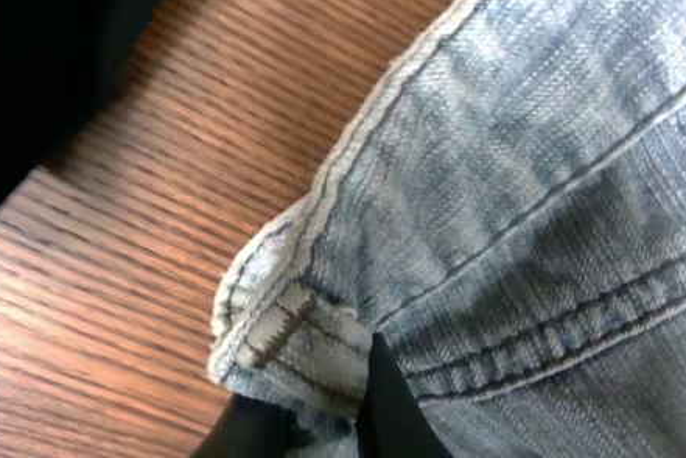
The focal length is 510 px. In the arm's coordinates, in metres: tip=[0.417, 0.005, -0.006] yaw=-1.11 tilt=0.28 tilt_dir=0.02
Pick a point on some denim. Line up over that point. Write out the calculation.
Denim: pixel (556, 221)
Going straight down, the gripper lands at: (322, 358)
Offset right in the picture ≈ 0.045 m
Offset up in the picture ≈ 0.026 m
Picture right, in the arm's axes = (cos(yaw), sin(yaw)) = (cos(-1.11), sin(-1.11)) = (0.445, -0.896)
Picture up, in the arm's axes = (-sin(yaw), cos(yaw)) = (0.896, 0.445)
Move = offset right * picture right + offset up * picture up = 0.045 * (0.445, -0.896) + 0.026 * (0.896, 0.445) = (0.043, -0.029) m
New position = tip + move = (0.417, 0.005) + (0.043, -0.029) = (0.460, -0.024) m
Distance to move = sqrt(0.043^2 + (-0.029)^2) = 0.052 m
Lined up before the move (within 0.02 m)? 0.052 >= 0.02, so no
